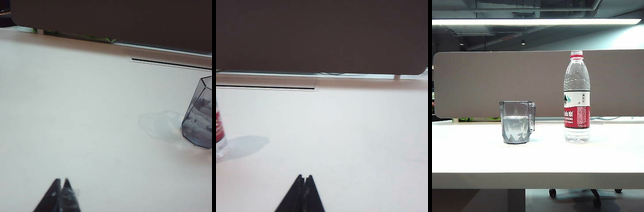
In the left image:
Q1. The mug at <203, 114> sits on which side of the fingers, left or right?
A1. With respect to the fingers, the mug at <203, 114> is located on the right.

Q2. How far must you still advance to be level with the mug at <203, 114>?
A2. The axial distance from the jaws to the mug at <203, 114> is 21.2 centimetres.

